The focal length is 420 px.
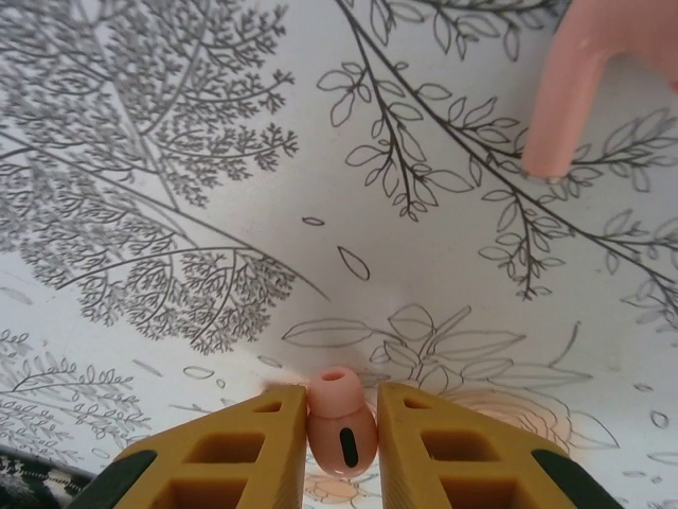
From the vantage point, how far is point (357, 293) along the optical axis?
0.082m

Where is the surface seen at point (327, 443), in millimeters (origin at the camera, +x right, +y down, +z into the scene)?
(-3, 41, 90)

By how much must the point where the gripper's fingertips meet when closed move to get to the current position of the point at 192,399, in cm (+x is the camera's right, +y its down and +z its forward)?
(-4.2, 0.6, 2.2)

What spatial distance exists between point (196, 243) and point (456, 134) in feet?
0.173

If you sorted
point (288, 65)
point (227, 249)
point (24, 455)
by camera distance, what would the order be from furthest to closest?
1. point (24, 455)
2. point (227, 249)
3. point (288, 65)

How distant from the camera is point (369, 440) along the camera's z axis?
9.1 cm

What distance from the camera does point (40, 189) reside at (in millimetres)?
83

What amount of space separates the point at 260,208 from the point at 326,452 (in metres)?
0.054

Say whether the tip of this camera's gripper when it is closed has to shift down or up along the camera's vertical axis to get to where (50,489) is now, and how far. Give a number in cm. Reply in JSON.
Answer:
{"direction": "down", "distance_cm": 5.6}

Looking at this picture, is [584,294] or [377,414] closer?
[584,294]

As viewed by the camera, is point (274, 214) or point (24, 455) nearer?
point (274, 214)

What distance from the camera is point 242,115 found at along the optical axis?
0.066 metres

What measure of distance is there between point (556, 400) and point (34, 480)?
185 mm

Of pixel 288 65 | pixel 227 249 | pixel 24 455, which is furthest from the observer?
pixel 24 455

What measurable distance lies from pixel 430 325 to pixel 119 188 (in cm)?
6.6

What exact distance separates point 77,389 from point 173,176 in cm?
8.9

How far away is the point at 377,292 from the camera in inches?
3.20

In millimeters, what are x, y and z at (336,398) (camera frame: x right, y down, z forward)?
(-1, 31, 89)

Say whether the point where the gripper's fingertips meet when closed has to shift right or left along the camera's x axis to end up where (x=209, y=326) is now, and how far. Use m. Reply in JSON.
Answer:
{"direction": "left", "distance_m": 0.031}

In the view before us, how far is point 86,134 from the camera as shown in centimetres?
7.3

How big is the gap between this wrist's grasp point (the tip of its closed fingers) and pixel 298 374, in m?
0.014

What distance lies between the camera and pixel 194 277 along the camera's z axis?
0.290 feet

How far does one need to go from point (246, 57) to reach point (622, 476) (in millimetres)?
122

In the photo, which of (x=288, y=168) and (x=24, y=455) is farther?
(x=24, y=455)

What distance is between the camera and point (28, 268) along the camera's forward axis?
0.097m

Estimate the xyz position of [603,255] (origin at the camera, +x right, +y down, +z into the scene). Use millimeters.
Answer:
(43, 0, 68)

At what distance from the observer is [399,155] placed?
65 millimetres
